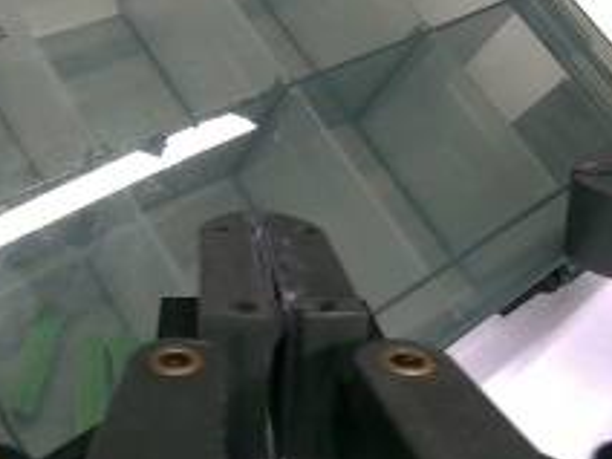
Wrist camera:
How far off is the point at (515, 102) from whoever took this picture (m)? Leave out the unit.
Answer: 0.213
Who's closer to the camera, the point at (506, 157) or the point at (76, 160)?
Answer: point at (76, 160)
Could you estimate how far the point at (102, 295) is from the camera (m)? Leave out the unit.
Answer: 0.145
How distant is the point at (515, 102) from the point at (506, 157) (m)? Leave out the unit.
Answer: 0.053
